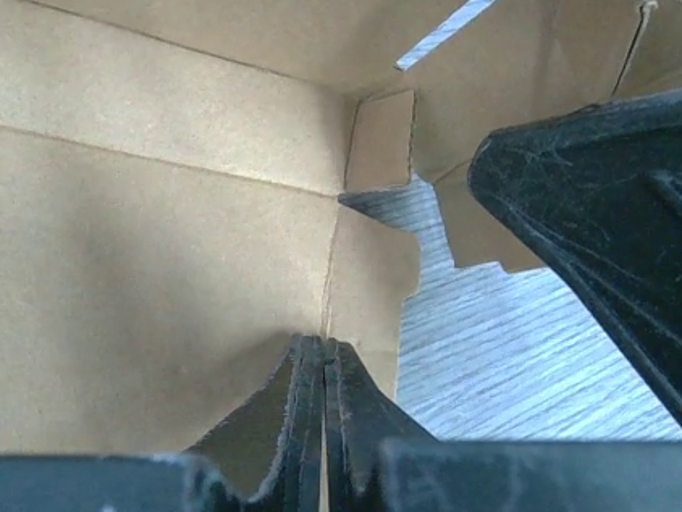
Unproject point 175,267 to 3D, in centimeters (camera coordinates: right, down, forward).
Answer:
(-3.7, 0.3, 14.1)

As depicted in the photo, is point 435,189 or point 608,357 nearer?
point 435,189

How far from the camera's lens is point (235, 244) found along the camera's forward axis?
148 millimetres

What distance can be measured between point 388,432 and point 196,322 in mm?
67

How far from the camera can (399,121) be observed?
15.2 cm

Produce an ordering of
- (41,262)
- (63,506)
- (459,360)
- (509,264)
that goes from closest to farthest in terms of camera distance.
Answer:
(63,506), (41,262), (509,264), (459,360)

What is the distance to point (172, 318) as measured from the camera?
0.140m

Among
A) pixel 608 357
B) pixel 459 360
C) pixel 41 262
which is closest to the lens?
pixel 41 262

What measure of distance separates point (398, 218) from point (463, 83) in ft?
0.145

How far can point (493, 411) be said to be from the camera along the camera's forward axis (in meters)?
0.180

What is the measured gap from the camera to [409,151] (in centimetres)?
14.8

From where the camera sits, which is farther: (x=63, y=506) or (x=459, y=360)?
(x=459, y=360)

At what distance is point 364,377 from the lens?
116mm

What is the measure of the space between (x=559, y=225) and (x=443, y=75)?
50mm

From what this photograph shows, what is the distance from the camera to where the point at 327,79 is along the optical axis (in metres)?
0.158

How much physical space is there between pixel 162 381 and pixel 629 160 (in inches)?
3.97

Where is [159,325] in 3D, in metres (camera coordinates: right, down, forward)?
(-0.040, 0.015, 0.138)

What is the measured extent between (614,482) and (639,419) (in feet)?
0.640

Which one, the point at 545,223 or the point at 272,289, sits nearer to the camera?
the point at 545,223

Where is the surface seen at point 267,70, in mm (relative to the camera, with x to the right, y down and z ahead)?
(-18, -45, 155)

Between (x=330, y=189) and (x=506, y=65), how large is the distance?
2.09 inches

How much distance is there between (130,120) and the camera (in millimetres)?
140

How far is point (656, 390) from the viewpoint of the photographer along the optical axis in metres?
0.096
